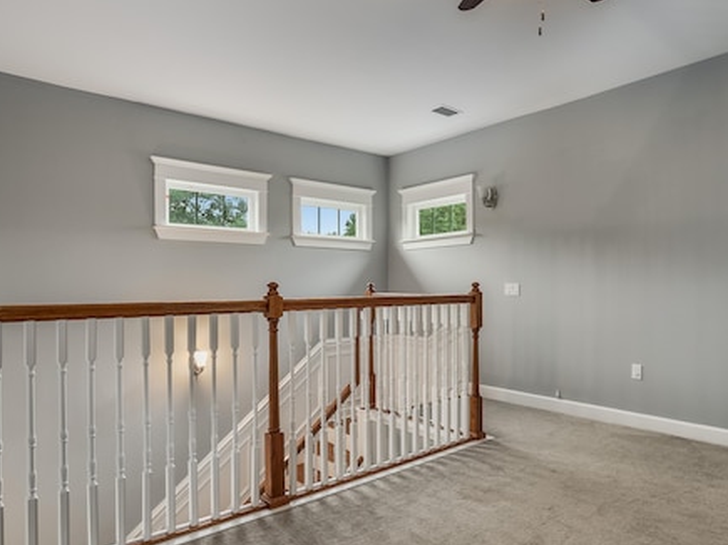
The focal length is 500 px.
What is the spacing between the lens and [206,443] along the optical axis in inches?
177

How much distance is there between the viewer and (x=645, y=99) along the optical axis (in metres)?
3.83

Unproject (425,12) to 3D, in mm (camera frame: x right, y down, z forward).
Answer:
(365, -1494, 2973)

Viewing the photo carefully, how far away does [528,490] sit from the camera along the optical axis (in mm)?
2649

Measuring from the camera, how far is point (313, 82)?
3.99 m

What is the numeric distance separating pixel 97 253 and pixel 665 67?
181 inches

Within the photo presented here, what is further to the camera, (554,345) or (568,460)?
(554,345)

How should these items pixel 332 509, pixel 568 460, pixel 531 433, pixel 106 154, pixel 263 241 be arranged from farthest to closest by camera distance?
pixel 263 241 > pixel 106 154 > pixel 531 433 > pixel 568 460 > pixel 332 509

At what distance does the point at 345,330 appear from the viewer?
5.32m

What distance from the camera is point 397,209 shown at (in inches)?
236

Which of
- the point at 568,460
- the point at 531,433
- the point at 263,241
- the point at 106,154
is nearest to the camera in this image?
the point at 568,460

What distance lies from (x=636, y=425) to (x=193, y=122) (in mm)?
4587

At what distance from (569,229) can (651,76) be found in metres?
1.30

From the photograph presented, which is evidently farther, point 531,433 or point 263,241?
point 263,241

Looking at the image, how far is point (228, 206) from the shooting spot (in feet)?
16.5

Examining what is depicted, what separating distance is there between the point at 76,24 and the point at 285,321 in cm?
294

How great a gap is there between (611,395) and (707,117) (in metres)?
2.18

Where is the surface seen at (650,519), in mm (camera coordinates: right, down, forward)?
(1376, 1187, 2288)

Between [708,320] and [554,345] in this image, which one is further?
[554,345]

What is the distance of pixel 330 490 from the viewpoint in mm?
2696

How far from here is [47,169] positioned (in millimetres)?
4064

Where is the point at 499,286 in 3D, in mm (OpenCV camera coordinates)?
(1337, 147, 4868)

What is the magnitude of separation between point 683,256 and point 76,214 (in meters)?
4.69
